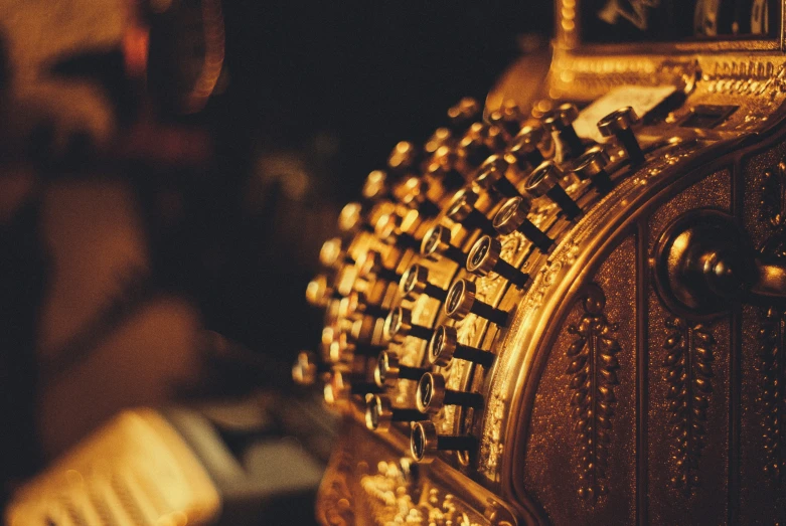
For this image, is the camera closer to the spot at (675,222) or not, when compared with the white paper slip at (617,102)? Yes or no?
Yes.
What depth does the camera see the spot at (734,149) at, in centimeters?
Around 65.8 centimeters.
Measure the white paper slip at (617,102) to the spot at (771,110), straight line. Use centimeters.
Around 12.0 centimeters.
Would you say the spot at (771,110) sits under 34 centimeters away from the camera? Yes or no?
No.
